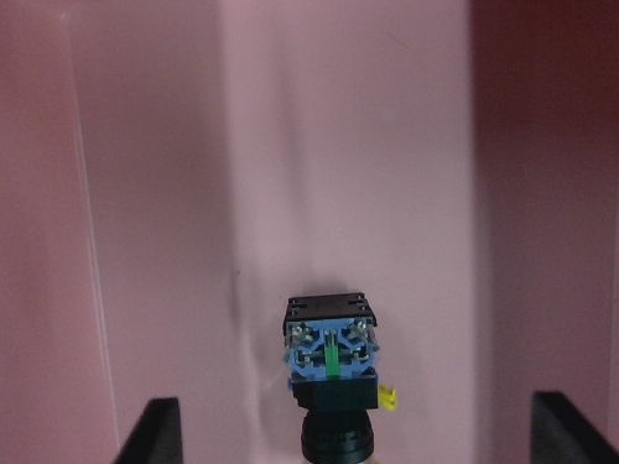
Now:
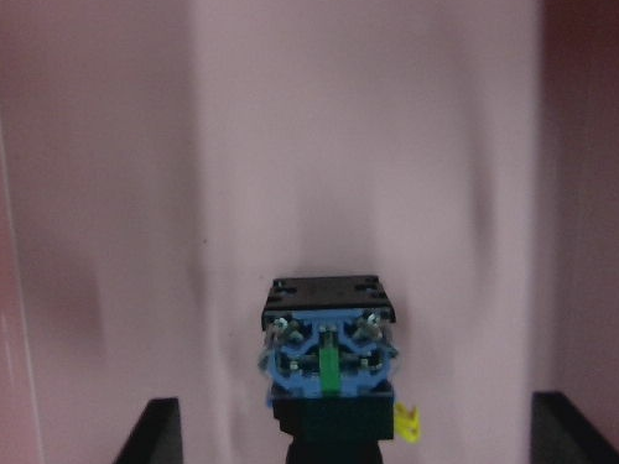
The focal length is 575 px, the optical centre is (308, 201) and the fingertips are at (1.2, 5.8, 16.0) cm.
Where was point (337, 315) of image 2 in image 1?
[336, 323]
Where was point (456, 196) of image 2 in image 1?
[418, 234]
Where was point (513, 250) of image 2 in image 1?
[460, 272]
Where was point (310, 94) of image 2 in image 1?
[311, 166]
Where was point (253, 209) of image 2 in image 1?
[273, 248]
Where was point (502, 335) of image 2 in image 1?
[455, 332]
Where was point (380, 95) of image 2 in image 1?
[362, 165]
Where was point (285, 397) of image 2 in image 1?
[301, 381]
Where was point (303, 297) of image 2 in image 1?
[312, 311]
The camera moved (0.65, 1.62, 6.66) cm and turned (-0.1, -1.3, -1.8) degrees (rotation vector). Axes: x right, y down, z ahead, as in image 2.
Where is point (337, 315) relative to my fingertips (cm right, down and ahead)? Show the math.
Match in image 1: (336, 323)
Lens distortion: small
With the camera's turn undone = (336, 323) rotated by (0.1, 1.3, 1.8) degrees = (345, 323)
Disparity in x = 345 - 337 = 8 px, too small to triangulate
Depth by eye ~ 14.9 cm
Right of the camera = (x - centre x) * depth / focal length = (337 - 308) * 14.9 / 575 = 0.8 cm
Down from the camera = (y - centre y) * depth / focal length = (315 - 201) * 14.9 / 575 = 3.0 cm
Offset = (right, down, depth) - fingertips = (0.8, 3.0, 14.9) - (1.2, 5.8, 16.0) = (-0.4, -2.8, -1.1) cm
Between the fingers? no
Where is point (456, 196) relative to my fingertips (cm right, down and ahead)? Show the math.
Match in image 1: (418, 234)
Lens distortion: small
With the camera's turn undone = (418, 234) rotated by (0.1, 1.3, 1.8) degrees = (430, 237)
Disparity in y = 237 - 196 = 41 px
Pixels from centre = 237 - 201 = 36 px
Depth = (focal length * move down - pixels from centre * move ahead) / disparity = (575 * 1.62 - 36 * 6.66) / 41 = (931.5 - 239.76) / 41 = 691.74 / 41 = 16.9 cm
Right of the camera = (x - centre x) * depth / focal length = (456 - 308) * 16.9 / 575 = 4.3 cm
Down from the camera = (y - centre y) * depth / focal length = (196 - 201) * 16.9 / 575 = -0.1 cm
Offset = (right, down, depth) - fingertips = (4.3, -0.1, 16.9) - (1.2, 5.8, 16.0) = (3.1, -5.9, 0.9) cm
Between the fingers? no
